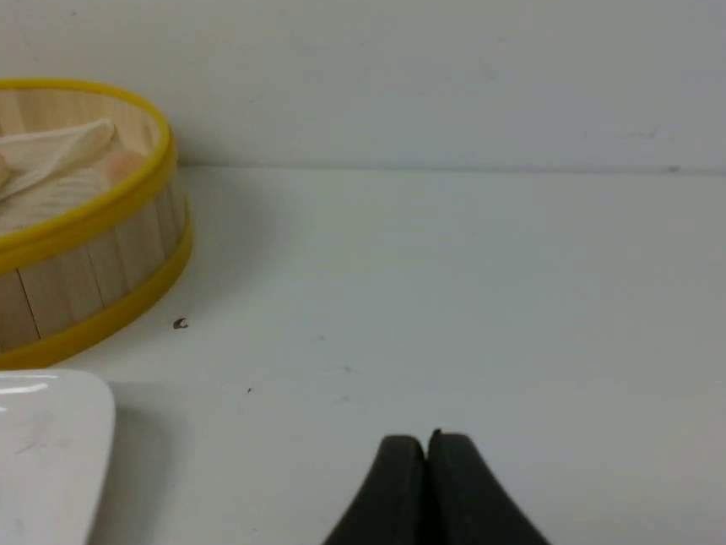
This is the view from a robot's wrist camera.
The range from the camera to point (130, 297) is 43 cm.
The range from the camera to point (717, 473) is 32 cm.
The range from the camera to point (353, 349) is 40 cm.
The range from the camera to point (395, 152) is 58 cm.
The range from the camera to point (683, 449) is 33 cm.
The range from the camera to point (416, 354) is 40 cm.
